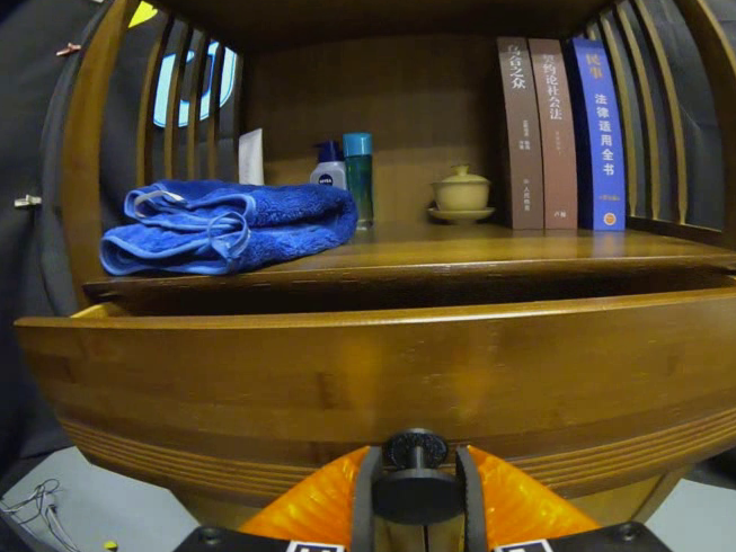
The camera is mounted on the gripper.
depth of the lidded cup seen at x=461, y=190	0.424 m
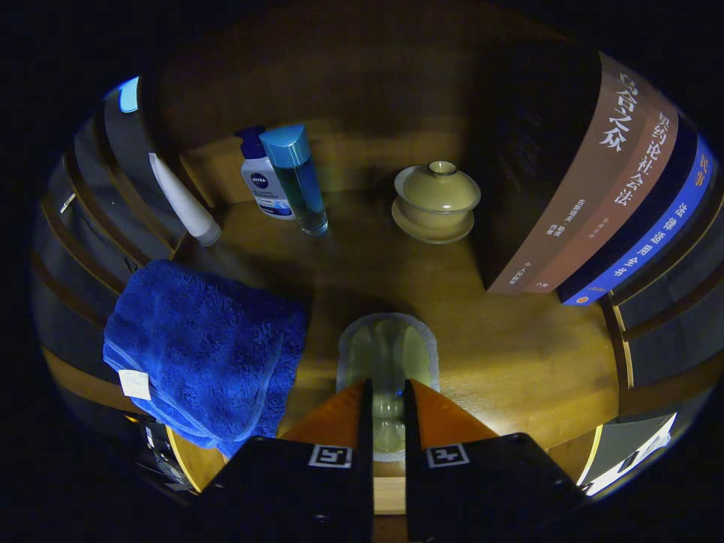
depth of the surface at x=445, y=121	0.197 m
